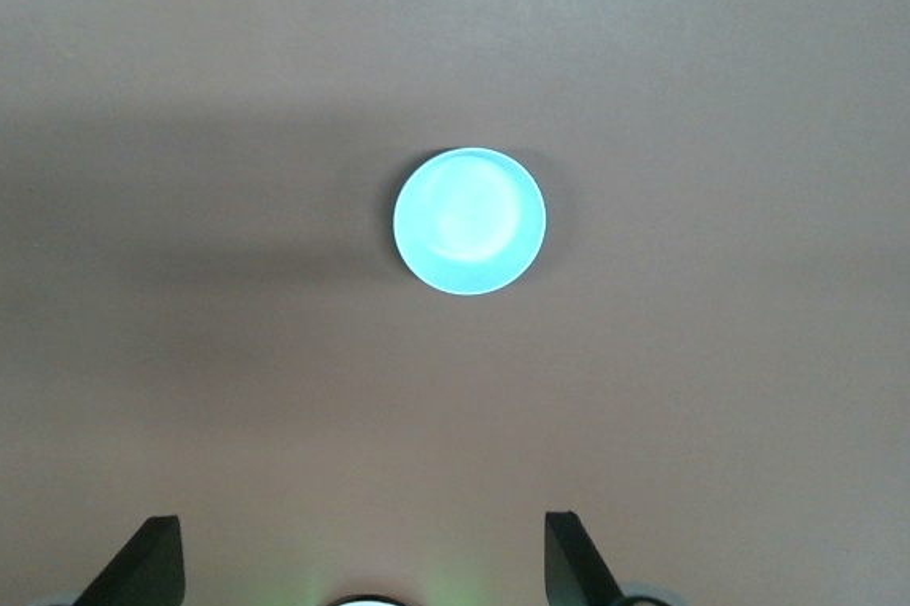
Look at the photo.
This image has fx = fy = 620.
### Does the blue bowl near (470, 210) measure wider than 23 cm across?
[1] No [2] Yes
1

